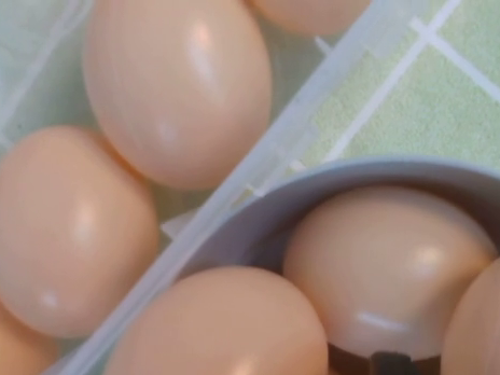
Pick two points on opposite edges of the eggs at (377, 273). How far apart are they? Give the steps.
Physical span ≈ 4.3 cm
Edge pixels: (336, 346), (423, 193)
Span in pixels = sqrt((423 - 336)^2 + (346 - 193)^2) = 176 px
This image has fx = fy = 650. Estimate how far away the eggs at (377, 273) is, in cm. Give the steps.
Depth = focal length * physical span / span in pixels = 650 * 4.3 / 176 = 15.9 cm
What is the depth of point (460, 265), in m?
0.15
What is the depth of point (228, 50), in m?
0.15
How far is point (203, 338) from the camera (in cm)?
13.0
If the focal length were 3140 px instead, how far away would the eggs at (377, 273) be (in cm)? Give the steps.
Depth = focal length * physical span / span in pixels = 3140 * 4.3 / 176 = 76.7 cm
